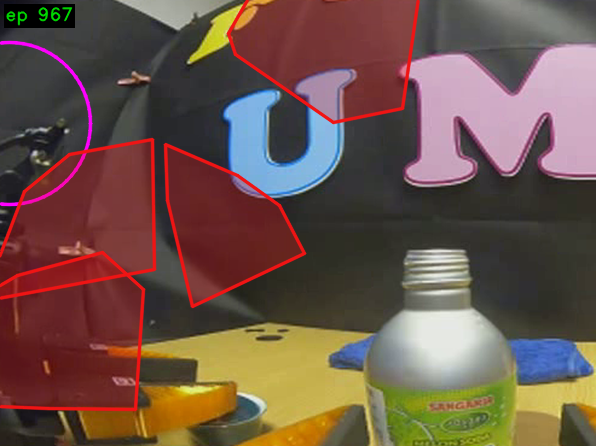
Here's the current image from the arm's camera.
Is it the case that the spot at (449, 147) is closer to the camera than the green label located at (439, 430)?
no
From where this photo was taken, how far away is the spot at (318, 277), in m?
0.720 metres
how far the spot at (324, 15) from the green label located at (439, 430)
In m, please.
0.854 metres
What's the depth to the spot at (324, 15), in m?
0.731 metres
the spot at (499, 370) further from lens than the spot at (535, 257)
no
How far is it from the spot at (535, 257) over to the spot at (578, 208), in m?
0.111 metres
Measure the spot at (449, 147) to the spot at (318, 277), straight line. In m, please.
0.357 metres
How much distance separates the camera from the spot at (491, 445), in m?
0.127 metres
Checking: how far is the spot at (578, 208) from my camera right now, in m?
0.455 metres
